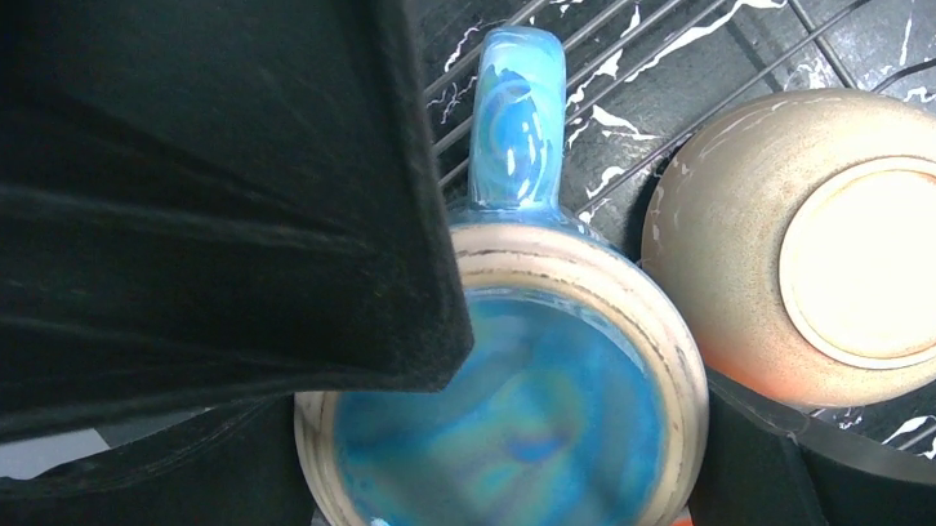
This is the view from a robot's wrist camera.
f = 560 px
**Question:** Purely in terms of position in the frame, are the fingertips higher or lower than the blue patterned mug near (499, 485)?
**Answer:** Higher

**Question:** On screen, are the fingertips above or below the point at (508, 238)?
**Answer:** Below

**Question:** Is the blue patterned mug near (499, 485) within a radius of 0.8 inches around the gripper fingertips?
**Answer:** No

